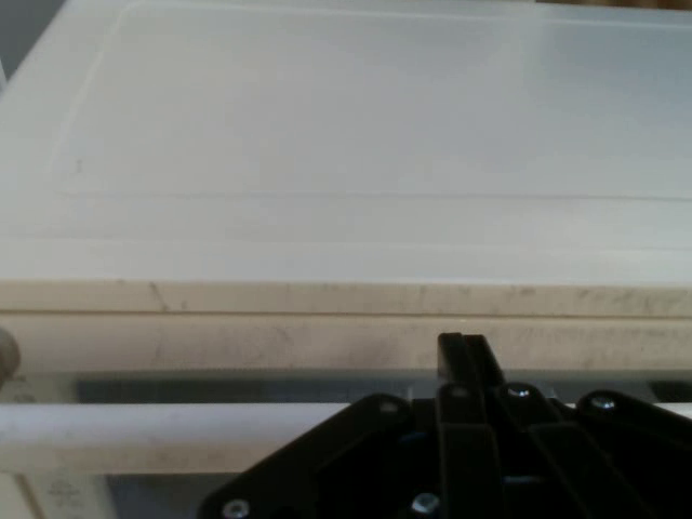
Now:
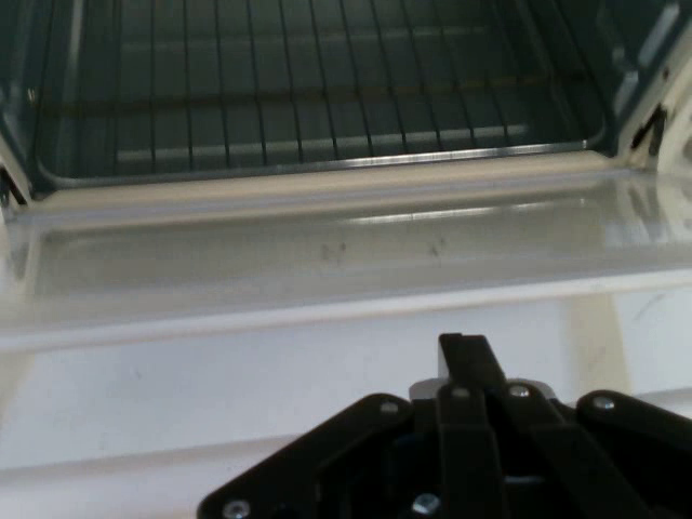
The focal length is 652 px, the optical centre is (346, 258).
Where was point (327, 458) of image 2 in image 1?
on the gripper
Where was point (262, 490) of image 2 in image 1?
on the gripper
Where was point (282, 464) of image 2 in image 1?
on the gripper
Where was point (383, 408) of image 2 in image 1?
on the gripper
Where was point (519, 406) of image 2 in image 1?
on the gripper
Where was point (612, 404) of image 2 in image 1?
on the gripper
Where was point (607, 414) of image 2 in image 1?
on the gripper
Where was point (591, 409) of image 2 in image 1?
on the gripper
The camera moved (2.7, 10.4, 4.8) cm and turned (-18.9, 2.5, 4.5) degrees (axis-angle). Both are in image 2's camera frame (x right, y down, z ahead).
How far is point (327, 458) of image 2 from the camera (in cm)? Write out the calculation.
Match in image 1: it moves with the camera, so can't triangulate
Depth ≈ 11.6 cm
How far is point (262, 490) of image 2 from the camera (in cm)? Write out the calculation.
Match in image 1: it moves with the camera, so can't triangulate
Depth ≈ 10.8 cm
